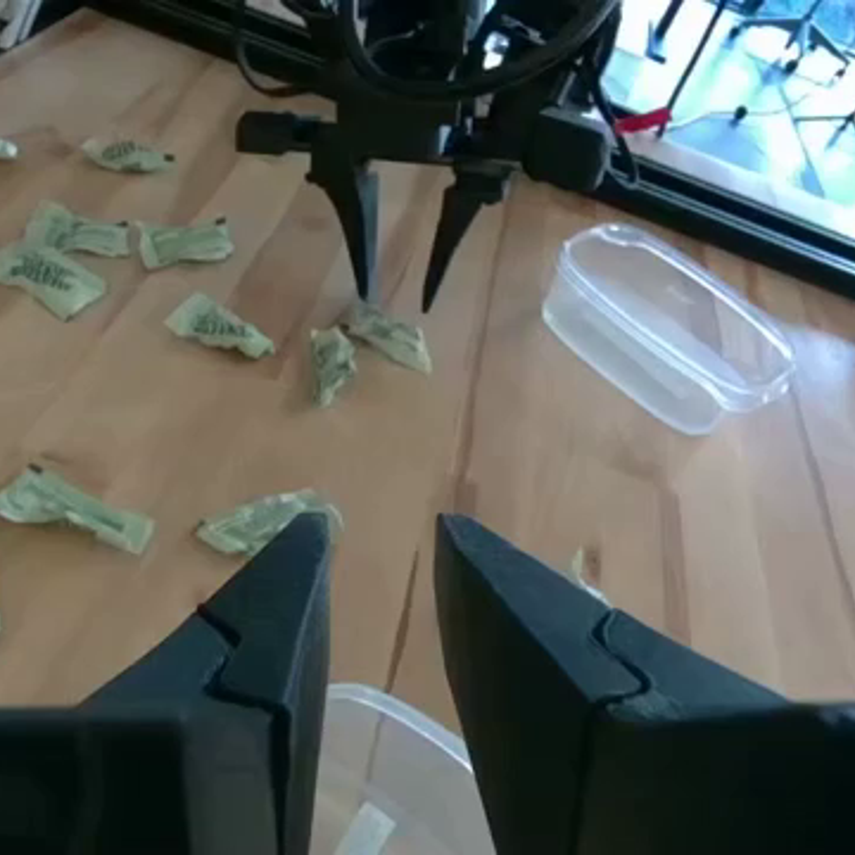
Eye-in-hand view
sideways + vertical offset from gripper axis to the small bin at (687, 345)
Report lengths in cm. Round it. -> right 20 cm and down 6 cm
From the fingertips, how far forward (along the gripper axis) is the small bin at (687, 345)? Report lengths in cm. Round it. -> approximately 35 cm
